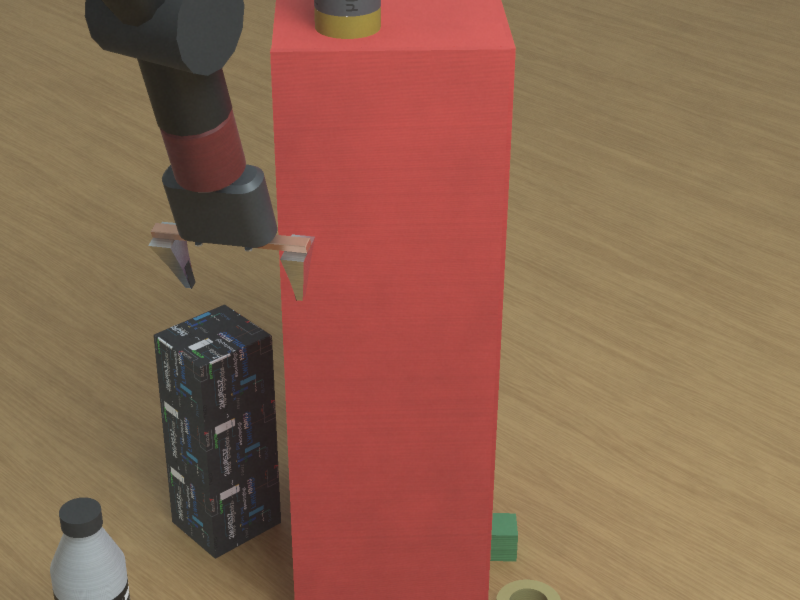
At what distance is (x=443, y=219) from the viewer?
96.3cm

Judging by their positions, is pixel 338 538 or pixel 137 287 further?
pixel 137 287

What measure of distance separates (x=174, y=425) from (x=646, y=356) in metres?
0.547

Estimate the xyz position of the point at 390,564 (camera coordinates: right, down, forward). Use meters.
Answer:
(-0.007, 0.207, 1.120)

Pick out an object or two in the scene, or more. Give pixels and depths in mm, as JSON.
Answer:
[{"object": "block", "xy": [504, 537], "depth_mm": 1221}]

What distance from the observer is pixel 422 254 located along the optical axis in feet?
3.202

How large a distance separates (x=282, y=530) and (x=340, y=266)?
37.4cm

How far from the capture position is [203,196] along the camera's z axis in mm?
868

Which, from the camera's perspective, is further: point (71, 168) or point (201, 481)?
point (71, 168)

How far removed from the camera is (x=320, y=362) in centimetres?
101.8

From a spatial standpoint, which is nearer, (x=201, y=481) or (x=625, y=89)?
(x=201, y=481)

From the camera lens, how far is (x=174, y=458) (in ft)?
4.021

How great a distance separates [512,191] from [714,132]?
347mm

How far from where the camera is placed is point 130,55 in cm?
79.2

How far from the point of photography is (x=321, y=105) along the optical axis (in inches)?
36.05

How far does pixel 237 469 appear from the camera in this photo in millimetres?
1209

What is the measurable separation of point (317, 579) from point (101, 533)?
7.16 inches

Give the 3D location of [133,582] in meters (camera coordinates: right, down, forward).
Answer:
(-0.226, 0.239, 1.210)
